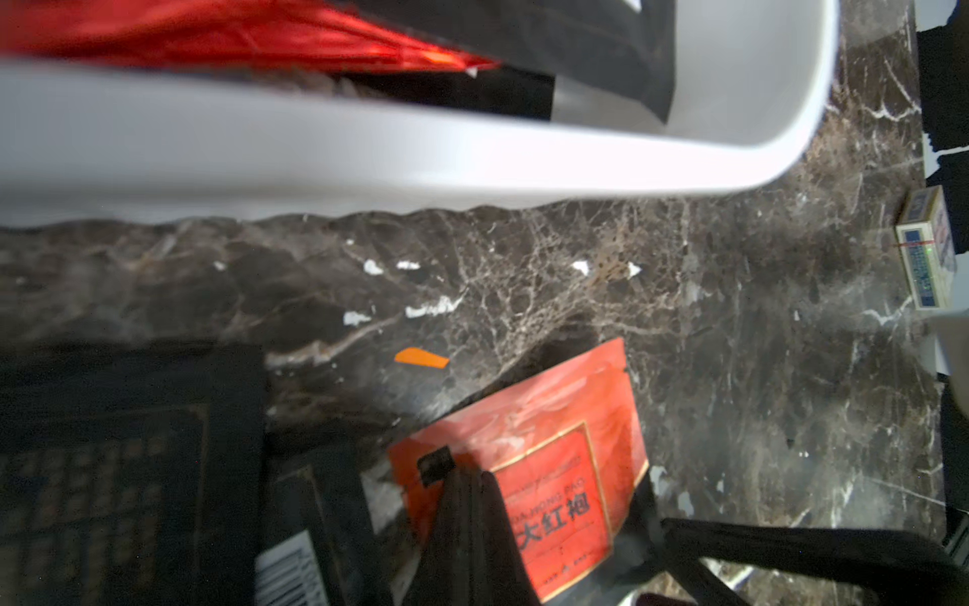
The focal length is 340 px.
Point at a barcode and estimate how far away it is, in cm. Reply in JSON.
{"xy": [287, 569], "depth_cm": 7.2}
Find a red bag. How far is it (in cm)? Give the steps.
Pixel: (556, 434)
Endpoints: (498, 392), (583, 576)
Size in the image = √((583 - 498)² + (576 - 392)²) = 203 px
Actual size ≈ 6.8 cm
Distance from the camera = focal length × actual size / size in the image = 340 × 6.8 / 203 = 11.4 cm
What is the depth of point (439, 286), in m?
0.10
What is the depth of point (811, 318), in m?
0.21
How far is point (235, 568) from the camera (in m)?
0.07
